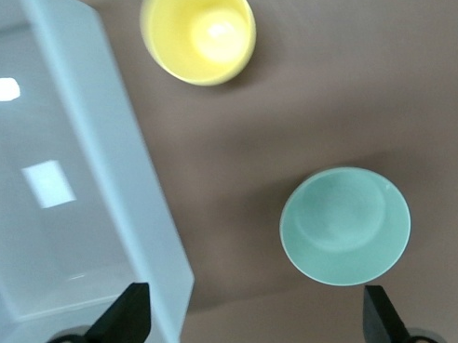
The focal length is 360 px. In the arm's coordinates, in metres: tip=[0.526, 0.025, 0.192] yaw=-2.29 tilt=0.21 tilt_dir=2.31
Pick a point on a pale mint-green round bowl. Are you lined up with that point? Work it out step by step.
Pale mint-green round bowl: at (345, 219)
Where the gripper would land: (275, 156)
Error right in the picture ≈ 0.073 m
Error up in the picture ≈ -0.071 m
Picture right, in the arm's axes = (cos(yaw), sin(yaw)) = (cos(-2.29), sin(-2.29)) = (-0.659, -0.752)
Picture up, in the arm's axes = (-sin(yaw), cos(yaw)) = (0.752, -0.659)
Move = error right × picture right + error up × picture up = 0.073 × (-0.659, -0.752) + (-0.071) × (0.752, -0.659) = (-0.101, -0.008) m
Goal = tip + move = (0.526, 0.025) + (-0.101, -0.008) = (0.425, 0.017) m
Distance to move = √((-0.101)² + (-0.008)²) = 0.101 m
Lined up (within 0.02 m)? 0.101 ≥ 0.02, so no
